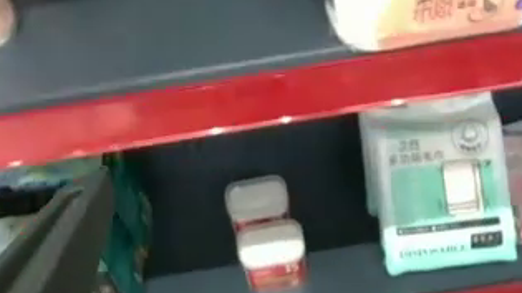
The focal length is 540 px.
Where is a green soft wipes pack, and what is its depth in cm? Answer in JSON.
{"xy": [438, 182], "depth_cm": 69.8}
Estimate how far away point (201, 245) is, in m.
0.767
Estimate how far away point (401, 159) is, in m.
0.695
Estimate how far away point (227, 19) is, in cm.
42.9
